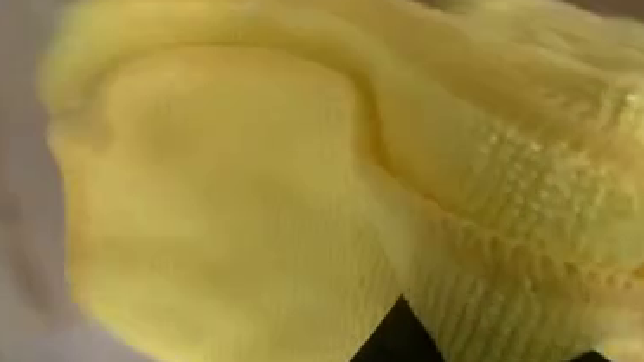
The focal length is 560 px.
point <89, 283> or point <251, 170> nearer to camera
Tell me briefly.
Point <251, 170> is closer to the camera.
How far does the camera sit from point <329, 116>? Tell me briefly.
Maybe 14.3 cm.
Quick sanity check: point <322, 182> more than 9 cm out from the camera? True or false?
True.
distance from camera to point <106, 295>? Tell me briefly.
Estimated at 18.5 cm.
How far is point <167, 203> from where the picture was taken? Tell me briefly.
Somewhere near 17.0 cm.
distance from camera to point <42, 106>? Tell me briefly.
Roughly 18.5 cm from the viewpoint.
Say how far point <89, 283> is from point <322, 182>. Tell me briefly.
I get 8.8 cm.
